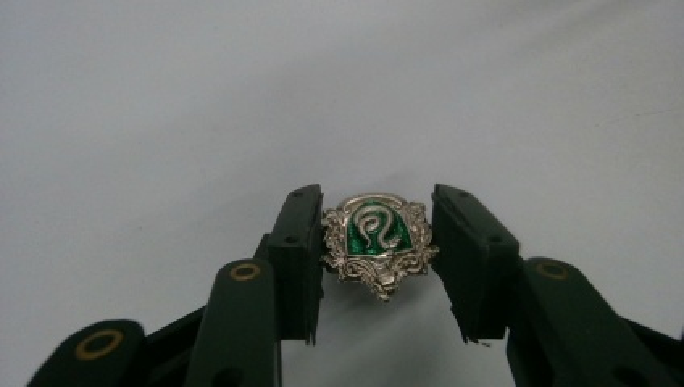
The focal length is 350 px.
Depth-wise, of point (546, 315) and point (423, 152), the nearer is point (546, 315).
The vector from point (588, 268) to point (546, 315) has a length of nine centimetres.
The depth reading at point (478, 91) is fifteen centimetres.
